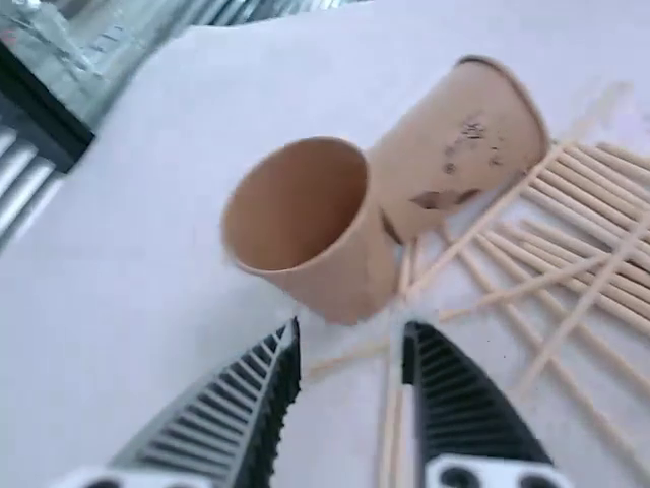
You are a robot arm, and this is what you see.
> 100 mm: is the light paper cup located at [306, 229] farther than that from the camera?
Yes
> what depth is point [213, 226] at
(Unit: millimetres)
292 mm from the camera.
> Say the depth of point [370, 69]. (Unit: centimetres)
The camera is 30.6 cm from point [370, 69].
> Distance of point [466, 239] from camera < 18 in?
Yes
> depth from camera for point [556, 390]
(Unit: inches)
The depth is 7.1 in.
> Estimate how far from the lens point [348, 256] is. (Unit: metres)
Approximately 0.165 m.
